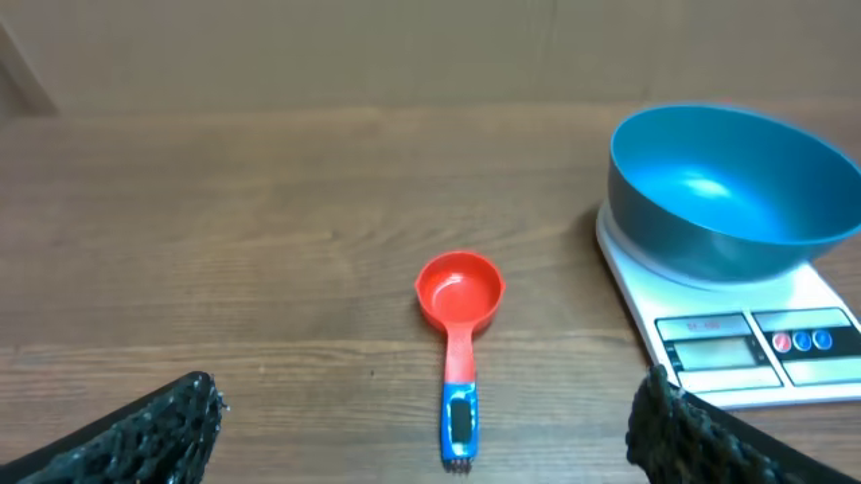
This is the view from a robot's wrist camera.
Only counting the approach direction, the scale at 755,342 is forward of the fingertip plane by 17.1 cm.
Taken left-right from the claw, the scale is located 22.7 cm to the right.
To be level with the scoop at 459,283, the gripper must still advance 23.0 cm.
The range from the camera to the light-blue bowl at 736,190 is 37.6 cm.
